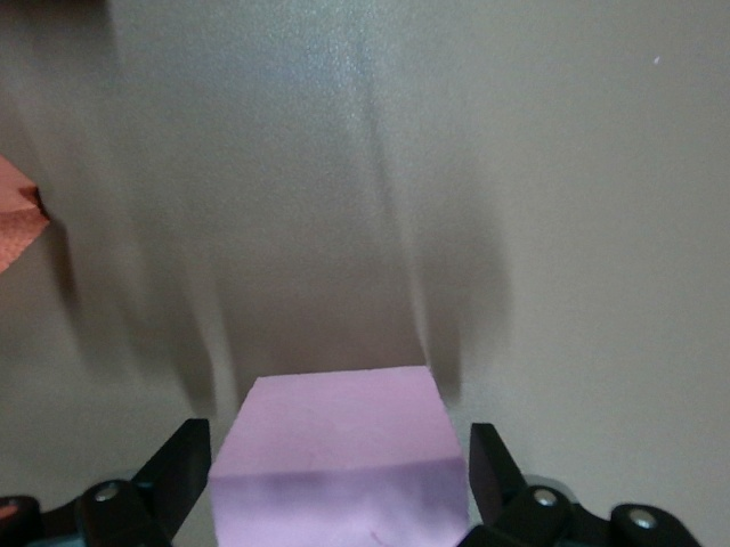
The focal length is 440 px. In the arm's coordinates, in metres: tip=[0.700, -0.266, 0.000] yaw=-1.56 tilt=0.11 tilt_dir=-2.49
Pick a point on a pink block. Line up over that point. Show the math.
Pink block: pixel (339, 450)
Spot straight below the gripper: (340, 437)
Error right in the picture ≈ 0.000 m
Error up in the picture ≈ 0.027 m (as if seen from straight overhead; perspective puts the point's pixel below the landing spot)
Picture right, in the arm's axes = (cos(yaw), sin(yaw)) = (cos(-1.56), sin(-1.56)) = (0.011, -1.000)
Picture up, in the arm's axes = (-sin(yaw), cos(yaw)) = (1.000, 0.011)
Move = error right * picture right + error up * picture up = 0.000 * (0.011, -1.000) + 0.027 * (1.000, 0.011) = (0.027, 0.000) m
Goal = tip + move = (0.700, -0.266) + (0.027, 0.000) = (0.727, -0.266) m
Distance to move = sqrt(0.027^2 + 0.000^2) = 0.027 m
Lined up before moving (within 0.02 m)? 0.027 >= 0.02, so no
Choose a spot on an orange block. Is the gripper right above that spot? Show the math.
Orange block: pixel (17, 222)
Spot straight below the gripper: (340, 437)
Error right in the picture ≈ -0.095 m
Error up in the picture ≈ 0.086 m
Picture right, in the arm's axes = (cos(yaw), sin(yaw)) = (cos(-1.56), sin(-1.56)) = (0.011, -1.000)
Picture up, in the arm's axes = (-sin(yaw), cos(yaw)) = (1.000, 0.011)
Move = error right * picture right + error up * picture up = -0.095 * (0.011, -1.000) + 0.086 * (1.000, 0.011) = (0.085, 0.096) m
Goal = tip + move = (0.700, -0.266) + (0.085, 0.096) = (0.785, -0.170) m
Distance to move = sqrt(0.085^2 + 0.096^2) = 0.128 m
Lined up (within 0.02 m)? 0.128 >= 0.02, so no
